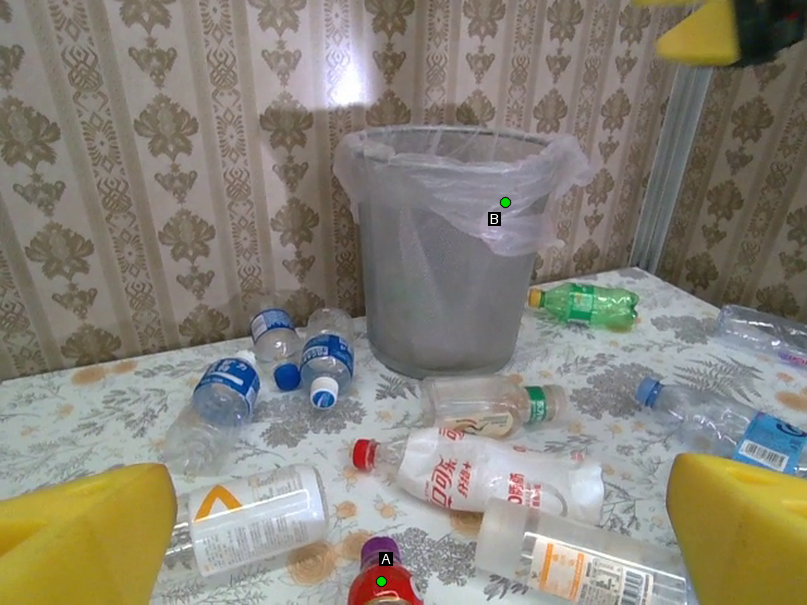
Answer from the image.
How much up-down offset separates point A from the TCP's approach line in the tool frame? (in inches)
10 inches down
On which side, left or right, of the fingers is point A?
Left
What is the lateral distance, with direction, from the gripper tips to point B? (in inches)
4 inches right
